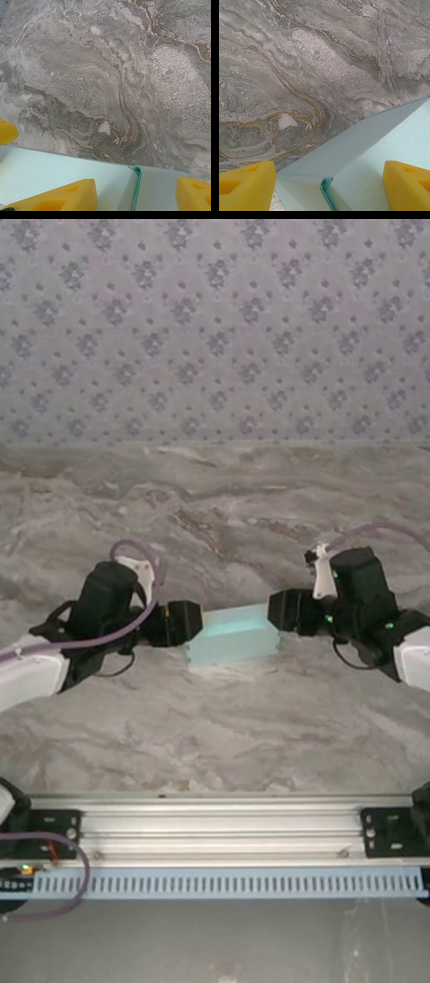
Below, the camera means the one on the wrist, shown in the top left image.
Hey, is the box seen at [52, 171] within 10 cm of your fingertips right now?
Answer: Yep
